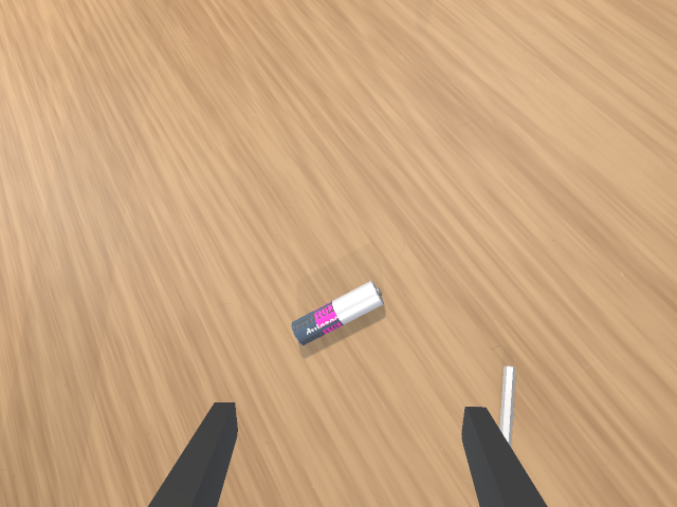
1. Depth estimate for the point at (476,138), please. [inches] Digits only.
10.2
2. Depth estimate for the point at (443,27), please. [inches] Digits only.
11.4
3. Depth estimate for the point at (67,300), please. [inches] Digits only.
12.5
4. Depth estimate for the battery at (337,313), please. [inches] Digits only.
9.3
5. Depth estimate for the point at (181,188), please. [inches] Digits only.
12.4
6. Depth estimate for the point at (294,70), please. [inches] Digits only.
12.5
